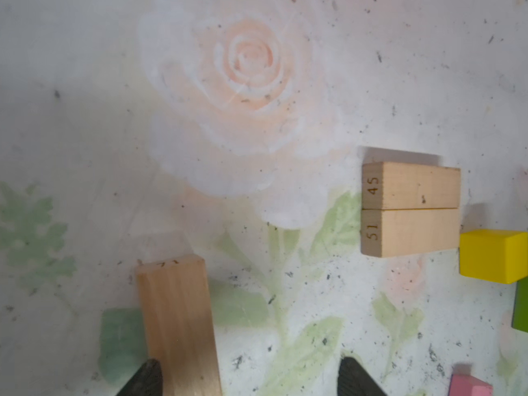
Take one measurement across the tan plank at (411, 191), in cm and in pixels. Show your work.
Real size: about 2.4 cm
Edges: (411, 164), (411, 208)
Size in pixels = 208 - 164 = 44 px
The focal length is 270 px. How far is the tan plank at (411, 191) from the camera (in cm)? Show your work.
Depth = focal length * real size / size in pixels = 270 * 2.4 / 44 = 14.7 cm
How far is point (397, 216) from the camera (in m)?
0.153
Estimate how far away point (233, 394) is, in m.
0.129
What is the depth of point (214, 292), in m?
0.123
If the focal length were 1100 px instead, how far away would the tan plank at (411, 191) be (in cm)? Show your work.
Depth = focal length * real size / size in pixels = 1100 * 2.4 / 44 = 60.0 cm
